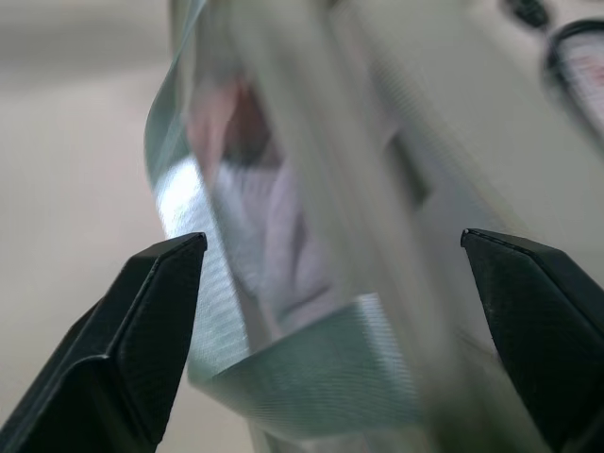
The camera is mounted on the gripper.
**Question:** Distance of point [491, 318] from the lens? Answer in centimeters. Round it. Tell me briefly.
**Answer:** It's about 9 centimeters away.

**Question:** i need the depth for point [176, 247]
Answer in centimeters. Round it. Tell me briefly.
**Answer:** About 8 centimeters.

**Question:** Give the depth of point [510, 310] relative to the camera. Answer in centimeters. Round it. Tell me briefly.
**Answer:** It's roughly 8 centimeters from the lens.

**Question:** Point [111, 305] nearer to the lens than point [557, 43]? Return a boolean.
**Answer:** true

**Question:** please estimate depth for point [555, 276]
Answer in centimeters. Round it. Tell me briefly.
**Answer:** The camera is 7 centimeters from point [555, 276].

